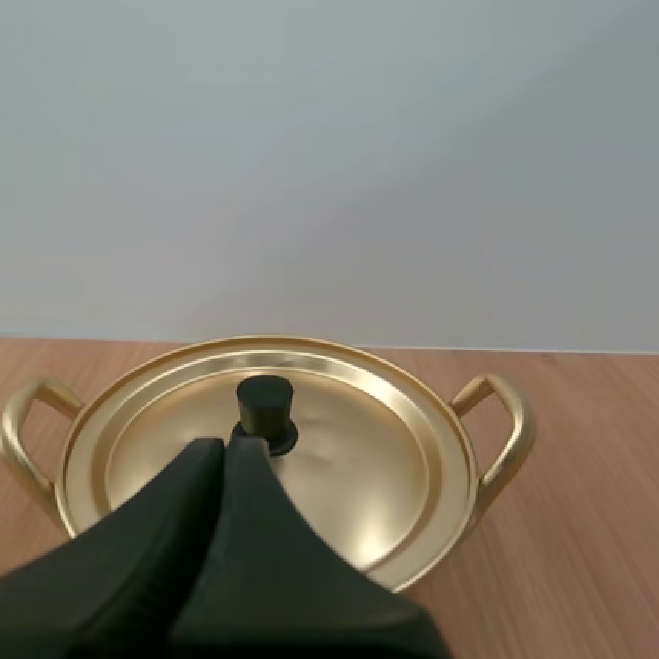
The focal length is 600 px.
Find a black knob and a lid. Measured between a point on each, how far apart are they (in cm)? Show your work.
Black knob: at (263, 394), depth ~ 23.6 cm
Lid: at (377, 467), depth ~ 24.1 cm
Gap across the image ~ 5.5 cm
Depth gap = 24.1 - 23.6 = 0.5 cm
Total distance = sqrt(gap across the image**2 + depth gap**2) = sqrt(5.5**2 + 0.5**2) = 5.5 cm
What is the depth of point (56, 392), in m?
0.261
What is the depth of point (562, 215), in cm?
40.1
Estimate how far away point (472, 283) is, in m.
0.424
